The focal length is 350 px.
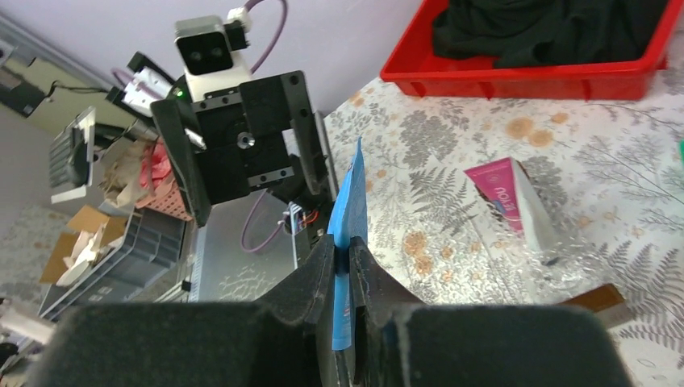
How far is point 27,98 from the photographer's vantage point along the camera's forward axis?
700 mm

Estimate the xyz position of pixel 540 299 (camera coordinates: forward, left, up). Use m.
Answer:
(0.406, -0.228, -0.120)

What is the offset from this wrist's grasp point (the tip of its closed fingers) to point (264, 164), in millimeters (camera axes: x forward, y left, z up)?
(192, 78, 50)

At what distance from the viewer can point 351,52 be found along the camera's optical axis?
2.761ft

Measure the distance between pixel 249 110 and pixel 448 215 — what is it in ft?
1.13

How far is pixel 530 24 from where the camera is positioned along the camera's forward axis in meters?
0.55

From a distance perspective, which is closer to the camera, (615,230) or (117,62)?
(615,230)

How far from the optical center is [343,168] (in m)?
0.76

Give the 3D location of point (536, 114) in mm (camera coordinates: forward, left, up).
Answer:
(522, -289, 126)

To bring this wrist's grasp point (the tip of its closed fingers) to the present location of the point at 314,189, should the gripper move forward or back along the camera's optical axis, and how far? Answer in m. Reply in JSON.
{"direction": "forward", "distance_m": 0.124}

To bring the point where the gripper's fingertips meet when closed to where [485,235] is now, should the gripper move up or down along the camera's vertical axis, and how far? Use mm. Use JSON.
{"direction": "down", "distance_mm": 34}

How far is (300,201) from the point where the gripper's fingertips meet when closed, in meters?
0.58

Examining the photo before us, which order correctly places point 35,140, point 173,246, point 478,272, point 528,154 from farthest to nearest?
point 35,140 > point 173,246 > point 528,154 > point 478,272

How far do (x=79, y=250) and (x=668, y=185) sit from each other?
1.70 m

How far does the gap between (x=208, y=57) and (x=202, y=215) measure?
14.4 centimetres

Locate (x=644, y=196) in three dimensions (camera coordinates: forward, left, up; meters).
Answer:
(0.388, -0.336, 0.001)

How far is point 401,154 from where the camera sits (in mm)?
665

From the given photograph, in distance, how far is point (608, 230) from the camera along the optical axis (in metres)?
0.40

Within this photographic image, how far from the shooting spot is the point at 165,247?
3.509 ft

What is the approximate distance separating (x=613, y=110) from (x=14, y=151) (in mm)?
2667

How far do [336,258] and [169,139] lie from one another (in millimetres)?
235

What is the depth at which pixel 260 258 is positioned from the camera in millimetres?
790

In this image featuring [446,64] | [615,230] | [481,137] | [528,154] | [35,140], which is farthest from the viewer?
[35,140]

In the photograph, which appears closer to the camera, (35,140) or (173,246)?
(173,246)

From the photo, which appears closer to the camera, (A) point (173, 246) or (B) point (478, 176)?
(B) point (478, 176)

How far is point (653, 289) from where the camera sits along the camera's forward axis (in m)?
0.35

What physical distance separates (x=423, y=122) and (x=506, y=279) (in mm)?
342
